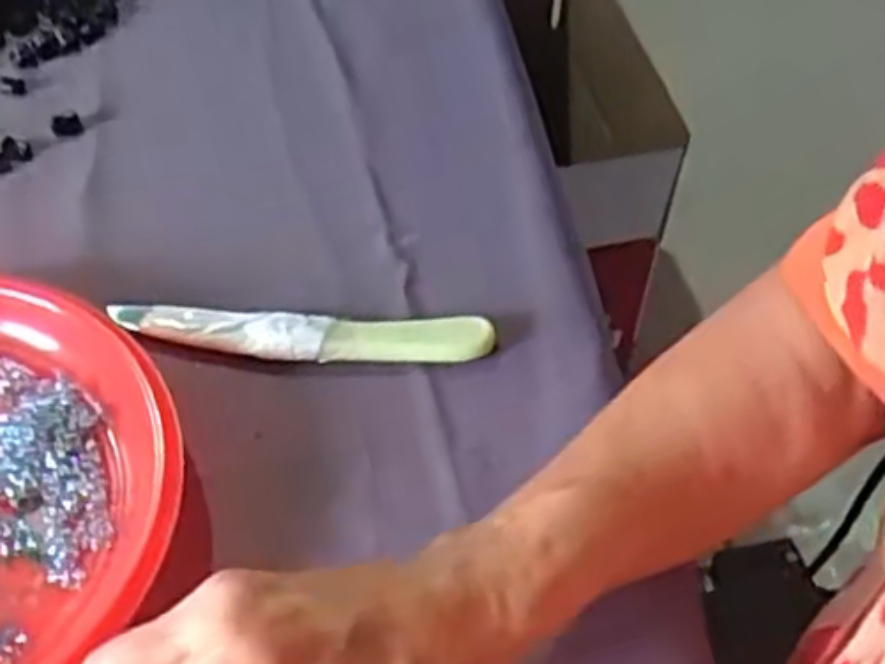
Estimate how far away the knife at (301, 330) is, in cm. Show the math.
Opposite edges: (118, 325), (497, 337)
True span parallel to the image plane ≈ 16.3 cm
Span in pixels = √((497 - 118)² + (337 - 325)²) = 379 px
Focal length ≈ 1080 px
Depth = focal length · true span / span in pixels = 1080 · 16.3 / 379 = 46.4 cm
